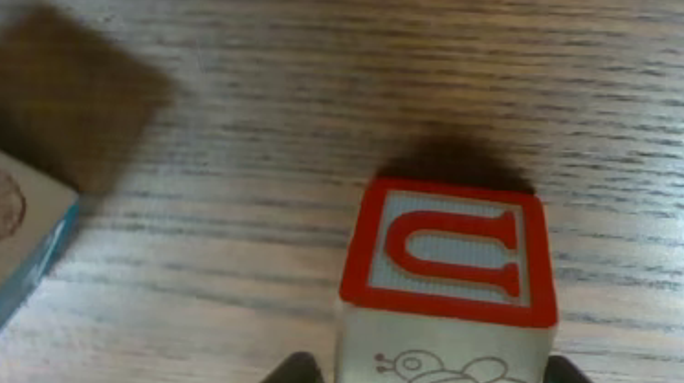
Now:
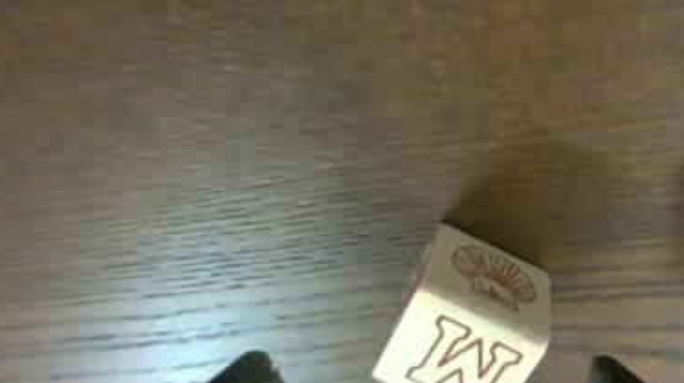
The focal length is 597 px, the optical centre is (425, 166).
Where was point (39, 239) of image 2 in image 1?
out of view
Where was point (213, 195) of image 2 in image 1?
out of view
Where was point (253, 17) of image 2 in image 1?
out of view
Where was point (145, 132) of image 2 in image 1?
out of view
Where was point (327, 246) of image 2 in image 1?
out of view
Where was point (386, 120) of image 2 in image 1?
out of view
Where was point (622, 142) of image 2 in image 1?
[153, 26]
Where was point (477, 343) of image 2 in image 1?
out of view
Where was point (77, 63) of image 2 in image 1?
out of view
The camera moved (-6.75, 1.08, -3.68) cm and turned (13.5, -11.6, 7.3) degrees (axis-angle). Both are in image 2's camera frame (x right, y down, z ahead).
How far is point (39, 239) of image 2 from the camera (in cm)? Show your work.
In image 1: out of view, so can't triangulate
Depth: about 17.7 cm
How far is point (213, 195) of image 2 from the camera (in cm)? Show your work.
In image 1: out of view, so can't triangulate
Depth: about 16.0 cm
